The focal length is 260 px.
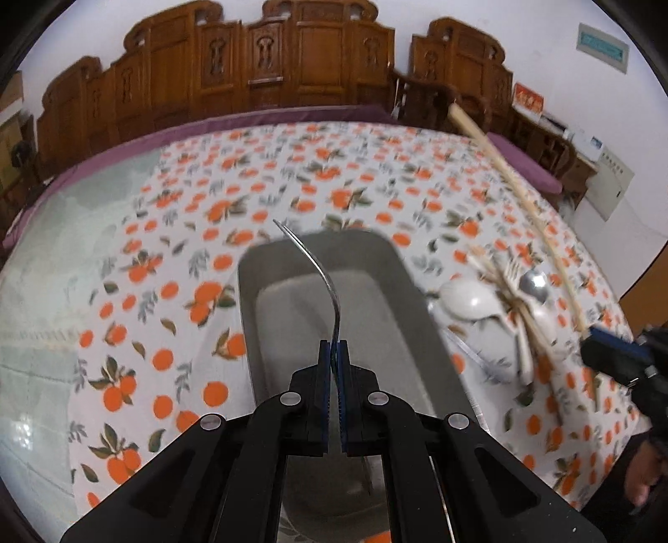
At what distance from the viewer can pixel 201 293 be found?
223 mm

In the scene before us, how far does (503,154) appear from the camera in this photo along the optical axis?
80.3cm

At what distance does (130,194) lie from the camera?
32.5cm

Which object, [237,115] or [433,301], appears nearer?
[433,301]

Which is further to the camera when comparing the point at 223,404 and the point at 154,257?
the point at 154,257

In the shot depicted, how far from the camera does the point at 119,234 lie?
0.265 meters

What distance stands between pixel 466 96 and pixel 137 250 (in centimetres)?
100.1

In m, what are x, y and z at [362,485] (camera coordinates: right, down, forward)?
(0.020, 0.140, 0.137)

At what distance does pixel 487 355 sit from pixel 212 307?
0.854ft

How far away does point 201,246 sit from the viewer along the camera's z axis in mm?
259

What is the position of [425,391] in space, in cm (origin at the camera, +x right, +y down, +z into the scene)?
(7.3, 8.5, 18.2)

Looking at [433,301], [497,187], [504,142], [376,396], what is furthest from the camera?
[504,142]

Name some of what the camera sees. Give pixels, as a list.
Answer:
- metal fork [322, 274]
- grey tray [251, 301]

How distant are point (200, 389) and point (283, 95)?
1.183 meters

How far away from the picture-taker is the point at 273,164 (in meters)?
0.374

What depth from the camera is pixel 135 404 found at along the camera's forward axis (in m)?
0.151

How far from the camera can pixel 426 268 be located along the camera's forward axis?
0.858 feet

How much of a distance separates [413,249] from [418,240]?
0.057 ft
